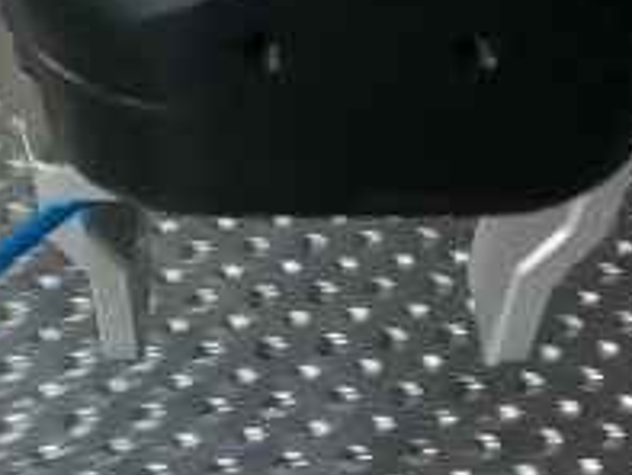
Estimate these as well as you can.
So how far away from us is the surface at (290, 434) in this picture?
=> 28.9 cm
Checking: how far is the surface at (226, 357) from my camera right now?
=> 30.2 cm
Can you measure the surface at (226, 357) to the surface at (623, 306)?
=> 13.7 cm
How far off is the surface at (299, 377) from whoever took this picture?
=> 30.5 cm
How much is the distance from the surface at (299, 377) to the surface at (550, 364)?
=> 8.2 cm
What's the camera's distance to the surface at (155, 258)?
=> 32.2 cm
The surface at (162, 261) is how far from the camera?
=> 32.1 cm
